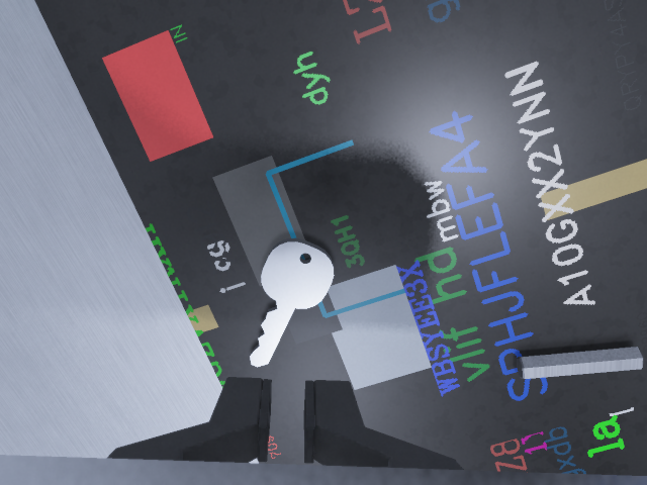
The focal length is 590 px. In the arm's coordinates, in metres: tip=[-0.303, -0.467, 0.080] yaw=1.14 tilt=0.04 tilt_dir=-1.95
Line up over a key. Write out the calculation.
Key: pixel (290, 289)
Where the gripper would land: (297, 298)
Offset right in the image ≈ -0.003 m
Offset up in the image ≈ 0.004 m
Image right, in the arm's axes = (cos(yaw), sin(yaw)) = (cos(1.14), sin(1.14)) = (0.418, 0.909)
Image up, in the arm's axes = (-sin(yaw), cos(yaw)) = (-0.909, 0.418)
Move = offset right · image right + offset up · image up = -0.003 · (0.418, 0.909) + 0.004 · (-0.909, 0.418) = (-0.005, -0.001) m
New position = tip + move = (-0.303, -0.467) + (-0.005, -0.001) = (-0.308, -0.468) m
Length of the move = √((-0.005)² + (-0.001)²) = 0.005 m
Lined up before the move (within 0.02 m)? 0.005 < 0.02, so yes
